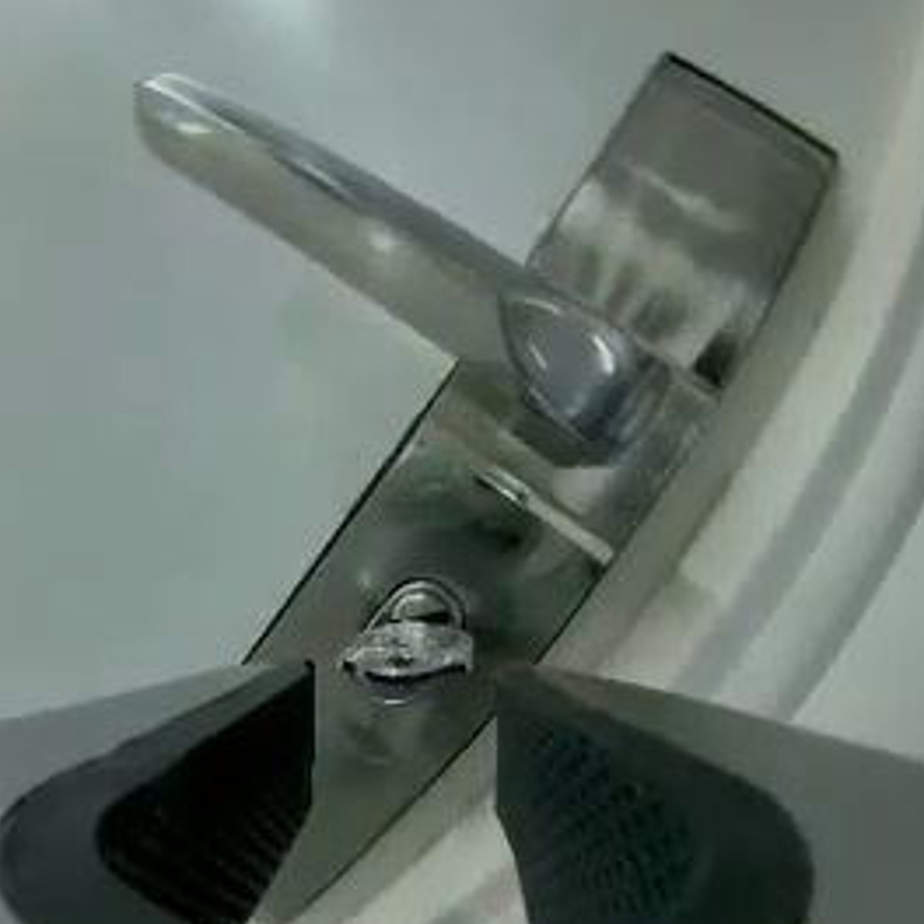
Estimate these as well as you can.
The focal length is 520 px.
Measured across, the lever handle comes to 0.02 m.
The camera sees the lever handle at a depth of 0.09 m.
